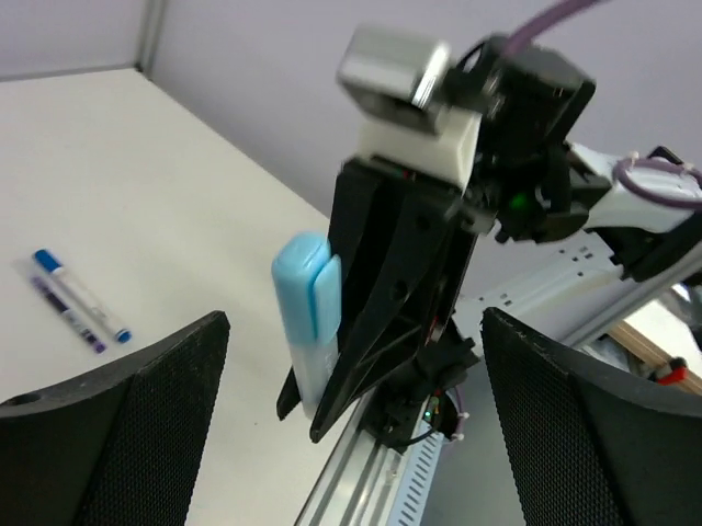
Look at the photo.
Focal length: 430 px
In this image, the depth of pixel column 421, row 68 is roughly 15.9 cm.
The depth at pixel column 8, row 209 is 50.4 cm.
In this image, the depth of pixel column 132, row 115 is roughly 73.5 cm.
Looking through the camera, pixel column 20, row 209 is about 51.2 cm away.
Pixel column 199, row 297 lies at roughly 55.7 cm from the camera.
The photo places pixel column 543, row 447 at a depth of 10.0 cm.
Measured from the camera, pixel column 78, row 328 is 44.9 cm away.
